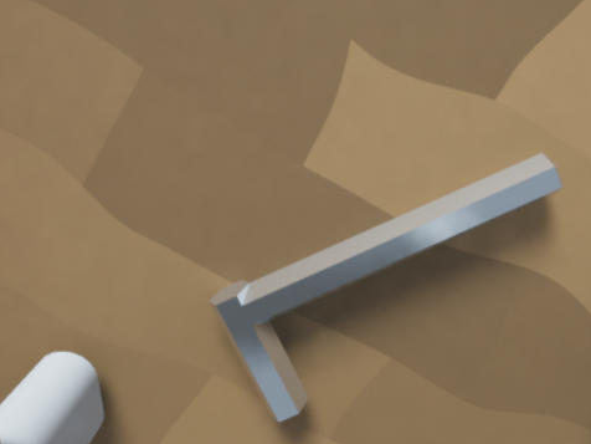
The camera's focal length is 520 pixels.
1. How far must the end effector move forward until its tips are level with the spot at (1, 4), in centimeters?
0.7 cm
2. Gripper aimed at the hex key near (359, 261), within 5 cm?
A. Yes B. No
A
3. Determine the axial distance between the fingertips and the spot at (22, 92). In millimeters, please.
6 mm
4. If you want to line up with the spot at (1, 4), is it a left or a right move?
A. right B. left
B
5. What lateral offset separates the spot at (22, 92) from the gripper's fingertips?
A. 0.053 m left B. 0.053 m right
A
